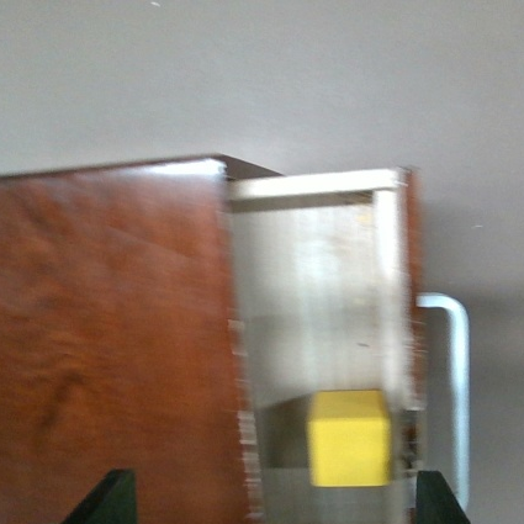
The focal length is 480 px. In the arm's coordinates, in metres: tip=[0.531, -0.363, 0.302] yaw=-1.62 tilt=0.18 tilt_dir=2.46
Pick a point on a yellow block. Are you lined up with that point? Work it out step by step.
Yellow block: at (348, 425)
Where the gripper would land: (321, 325)
Error right in the picture ~ 0.022 m
Error up in the picture ~ -0.052 m
Picture right, in the arm's axes = (cos(yaw), sin(yaw)) = (cos(-1.62), sin(-1.62)) = (-0.049, -0.999)
Picture up, in the arm's axes = (-sin(yaw), cos(yaw)) = (0.999, -0.049)
Move = error right * picture right + error up * picture up = 0.022 * (-0.049, -0.999) + (-0.052) * (0.999, -0.049) = (-0.053, -0.019) m
New position = tip + move = (0.531, -0.363) + (-0.053, -0.019) = (0.478, -0.382) m
Distance to move = sqrt((-0.053)**2 + (-0.019)**2) = 0.056 m
Lined up (within 0.02 m)? 0.056 >= 0.02, so no
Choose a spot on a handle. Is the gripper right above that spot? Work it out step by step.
Handle: at (458, 376)
Where the gripper would land: (321, 325)
Error right in the picture ~ 0.124 m
Error up in the picture ~ -0.083 m
Picture right, in the arm's axes = (cos(yaw), sin(yaw)) = (cos(-1.62), sin(-1.62)) = (-0.049, -0.999)
Picture up, in the arm's axes = (-sin(yaw), cos(yaw)) = (0.999, -0.049)
Move = error right * picture right + error up * picture up = 0.124 * (-0.049, -0.999) + (-0.083) * (0.999, -0.049) = (-0.089, -0.120) m
New position = tip + move = (0.531, -0.363) + (-0.089, -0.120) = (0.442, -0.483) m
Distance to move = sqrt((-0.089)**2 + (-0.120)**2) = 0.149 m
Lined up (within 0.02 m)? 0.149 >= 0.02, so no
